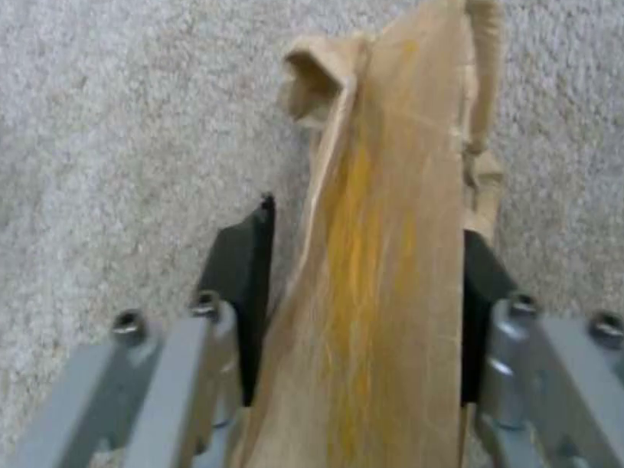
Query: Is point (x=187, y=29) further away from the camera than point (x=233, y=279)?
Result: yes
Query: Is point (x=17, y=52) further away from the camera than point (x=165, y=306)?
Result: yes
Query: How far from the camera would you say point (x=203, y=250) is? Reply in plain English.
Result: I'd say 5.5 inches.
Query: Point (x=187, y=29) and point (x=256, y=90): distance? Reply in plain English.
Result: That's roughly 1.5 inches.
